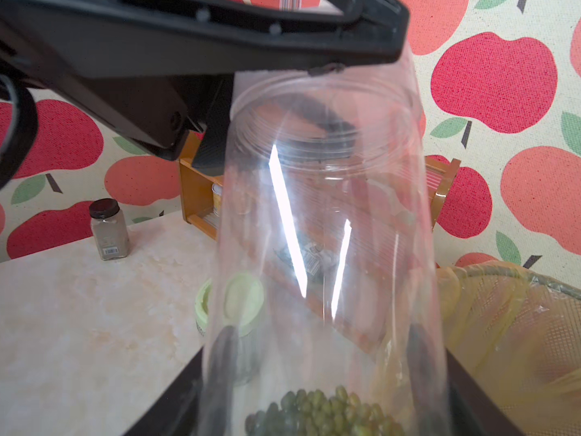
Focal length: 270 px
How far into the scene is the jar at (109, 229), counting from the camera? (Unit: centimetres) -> 49.8 cm
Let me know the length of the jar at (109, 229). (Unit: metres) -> 0.111 m
